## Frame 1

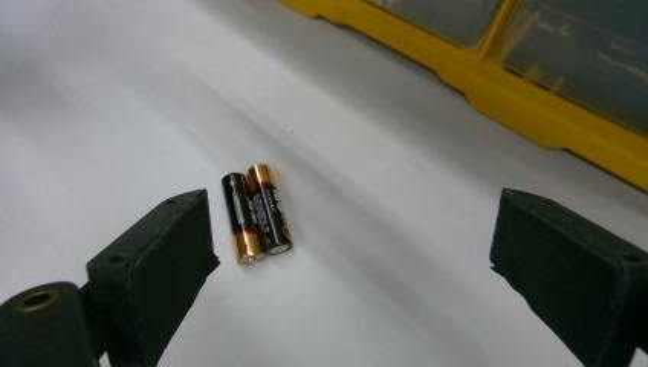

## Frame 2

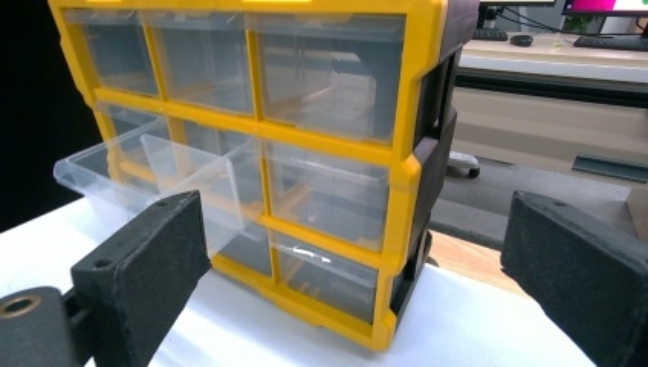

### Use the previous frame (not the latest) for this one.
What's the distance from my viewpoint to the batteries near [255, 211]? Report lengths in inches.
6.8

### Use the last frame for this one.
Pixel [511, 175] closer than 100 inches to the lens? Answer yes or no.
yes

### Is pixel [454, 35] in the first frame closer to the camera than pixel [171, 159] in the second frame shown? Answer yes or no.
yes

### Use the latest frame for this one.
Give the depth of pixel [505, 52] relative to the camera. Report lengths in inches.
43.2

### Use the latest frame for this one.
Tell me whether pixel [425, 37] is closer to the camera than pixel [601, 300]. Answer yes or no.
no

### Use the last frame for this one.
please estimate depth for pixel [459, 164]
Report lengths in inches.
70.5

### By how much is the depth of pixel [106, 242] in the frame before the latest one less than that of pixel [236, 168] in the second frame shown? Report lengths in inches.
3.7

